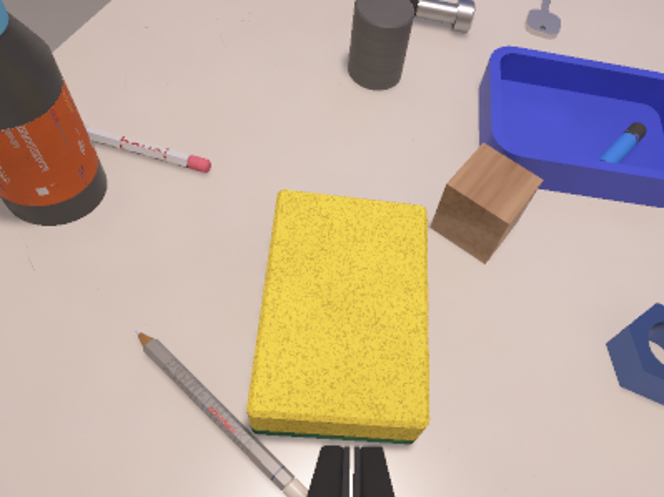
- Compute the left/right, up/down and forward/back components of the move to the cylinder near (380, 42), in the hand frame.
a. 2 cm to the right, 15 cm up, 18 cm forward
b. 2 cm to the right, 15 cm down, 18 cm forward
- a.
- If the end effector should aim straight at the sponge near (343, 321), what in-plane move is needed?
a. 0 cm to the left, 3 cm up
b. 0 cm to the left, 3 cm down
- a.
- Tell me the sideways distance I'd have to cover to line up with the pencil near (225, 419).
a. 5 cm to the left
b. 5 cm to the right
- a.
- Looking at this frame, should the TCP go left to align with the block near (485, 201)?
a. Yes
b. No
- b.
